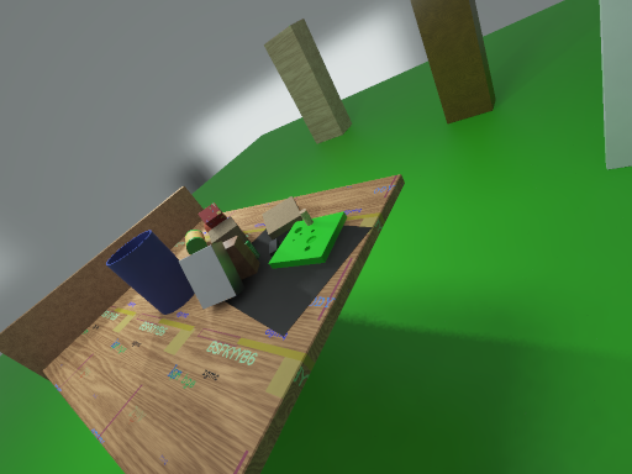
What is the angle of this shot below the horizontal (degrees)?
28 degrees.
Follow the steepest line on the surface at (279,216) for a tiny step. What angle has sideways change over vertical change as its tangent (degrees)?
80 degrees.
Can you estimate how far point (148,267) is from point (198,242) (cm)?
25 cm.
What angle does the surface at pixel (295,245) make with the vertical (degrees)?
90 degrees.
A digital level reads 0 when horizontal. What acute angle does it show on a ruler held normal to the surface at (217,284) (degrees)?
24 degrees.
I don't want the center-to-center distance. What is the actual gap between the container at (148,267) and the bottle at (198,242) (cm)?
11 cm.
